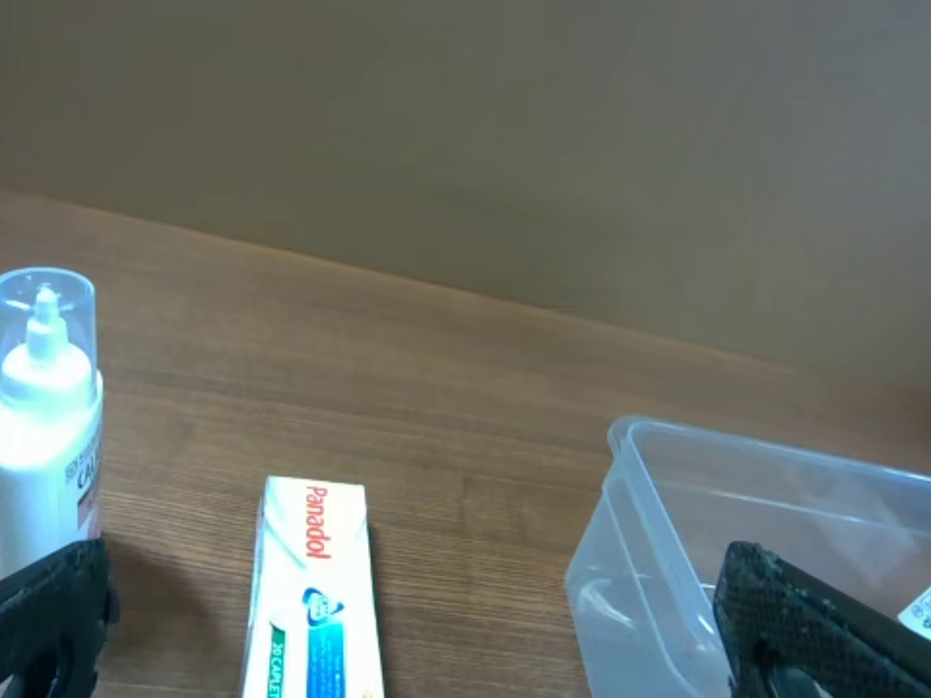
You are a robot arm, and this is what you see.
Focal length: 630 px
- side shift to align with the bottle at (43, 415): left by 11.8 centimeters
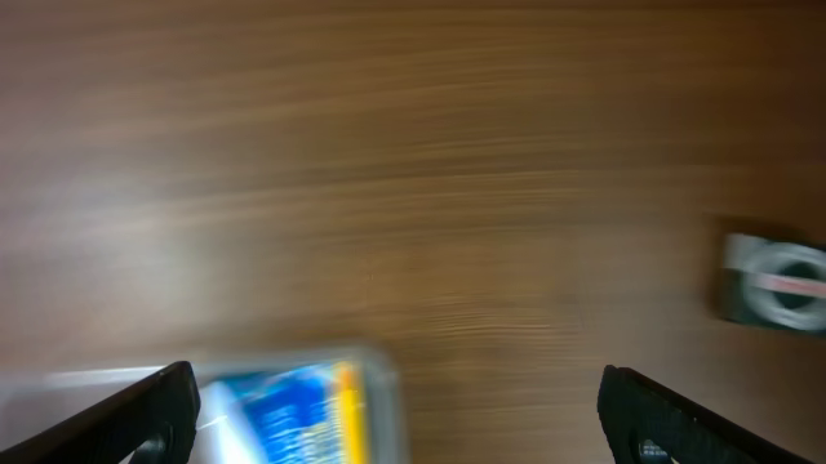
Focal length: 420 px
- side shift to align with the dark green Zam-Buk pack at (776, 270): right by 24.8 centimeters
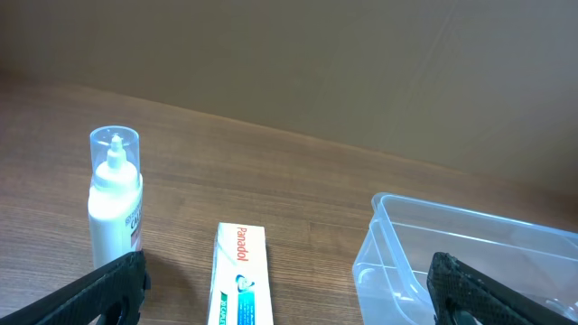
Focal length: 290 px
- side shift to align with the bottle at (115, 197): left by 11.9 centimeters
